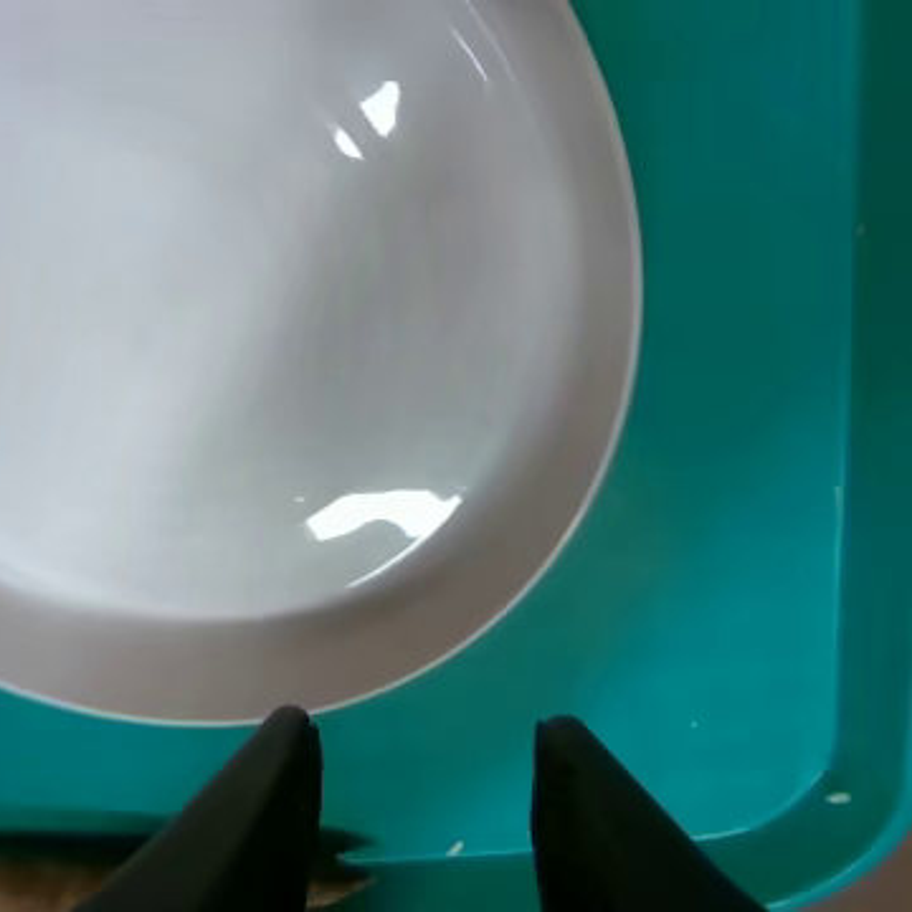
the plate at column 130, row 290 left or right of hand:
Left.
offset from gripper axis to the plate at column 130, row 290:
Left 6 centimeters, then up 3 centimeters.
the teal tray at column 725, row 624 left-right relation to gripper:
Right.
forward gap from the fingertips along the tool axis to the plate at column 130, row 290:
8 centimeters.
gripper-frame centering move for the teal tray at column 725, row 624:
Right 7 centimeters, then down 5 centimeters.
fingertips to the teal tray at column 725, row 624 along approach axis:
8 centimeters.
